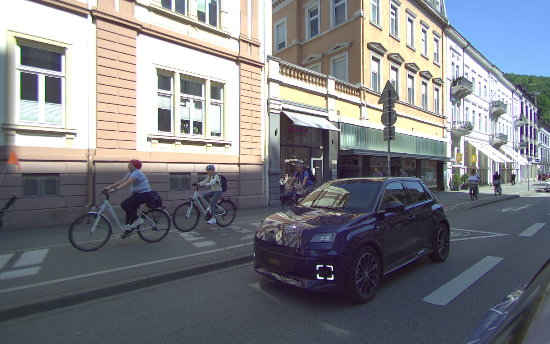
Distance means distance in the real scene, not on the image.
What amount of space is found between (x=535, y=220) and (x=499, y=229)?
113 inches

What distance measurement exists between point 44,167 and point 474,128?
32090mm

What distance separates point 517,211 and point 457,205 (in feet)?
8.04

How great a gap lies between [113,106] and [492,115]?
1684 inches

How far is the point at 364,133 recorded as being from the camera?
1706 cm

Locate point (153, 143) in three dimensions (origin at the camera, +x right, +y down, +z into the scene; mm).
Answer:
(-3889, -785, 9348)

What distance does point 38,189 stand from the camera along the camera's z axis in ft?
24.6

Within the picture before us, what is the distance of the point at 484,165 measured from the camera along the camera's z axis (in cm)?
3355

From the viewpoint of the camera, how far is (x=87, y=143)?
26.9ft

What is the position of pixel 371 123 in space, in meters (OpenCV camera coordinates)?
(6.10, -2.62, 17.31)

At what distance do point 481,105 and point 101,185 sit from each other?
3907 centimetres

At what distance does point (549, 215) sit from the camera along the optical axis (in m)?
10.8

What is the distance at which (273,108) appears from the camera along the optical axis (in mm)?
12525

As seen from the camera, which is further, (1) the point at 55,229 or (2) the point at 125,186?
(1) the point at 55,229

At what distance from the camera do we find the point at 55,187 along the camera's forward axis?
7.76 meters

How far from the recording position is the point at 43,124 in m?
7.69

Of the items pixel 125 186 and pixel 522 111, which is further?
pixel 522 111

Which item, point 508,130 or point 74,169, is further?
point 508,130

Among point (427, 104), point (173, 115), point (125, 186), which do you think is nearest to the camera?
point (125, 186)

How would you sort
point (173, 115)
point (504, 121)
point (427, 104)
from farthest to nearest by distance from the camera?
point (504, 121) → point (427, 104) → point (173, 115)

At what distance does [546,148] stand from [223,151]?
3317 inches

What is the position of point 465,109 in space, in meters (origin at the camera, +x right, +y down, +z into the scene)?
(19.91, -5.80, 29.17)

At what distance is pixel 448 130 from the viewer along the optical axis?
85.4 ft
